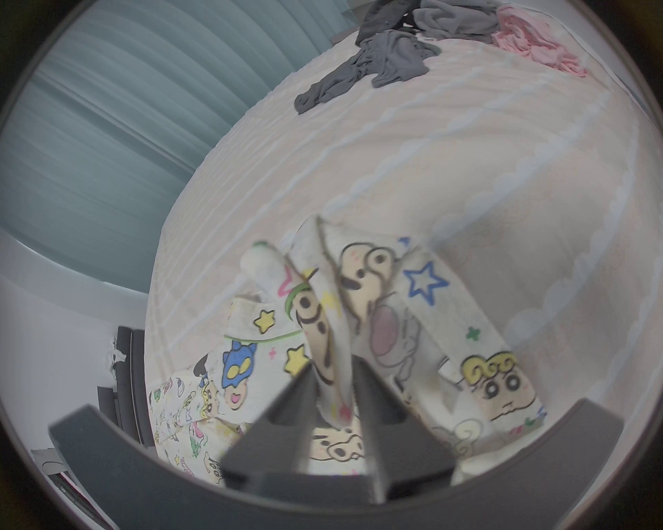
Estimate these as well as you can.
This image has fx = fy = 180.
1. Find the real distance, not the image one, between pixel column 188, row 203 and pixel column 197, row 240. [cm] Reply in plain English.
distance from pixel column 188, row 203 to pixel column 197, row 240 is roughly 41.7 cm
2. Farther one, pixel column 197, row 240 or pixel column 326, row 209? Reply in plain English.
Looking at pixel column 197, row 240 and pixel column 326, row 209, the one further back is pixel column 197, row 240.
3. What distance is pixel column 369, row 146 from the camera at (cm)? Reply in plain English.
Looking through the camera, pixel column 369, row 146 is about 16.2 cm away.
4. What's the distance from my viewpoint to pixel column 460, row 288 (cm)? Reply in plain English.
The z-distance from the camera to pixel column 460, row 288 is 9.0 cm.
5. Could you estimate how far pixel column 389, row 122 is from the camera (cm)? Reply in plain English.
Looking through the camera, pixel column 389, row 122 is about 16.0 cm away.
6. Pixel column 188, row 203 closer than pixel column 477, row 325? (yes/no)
no
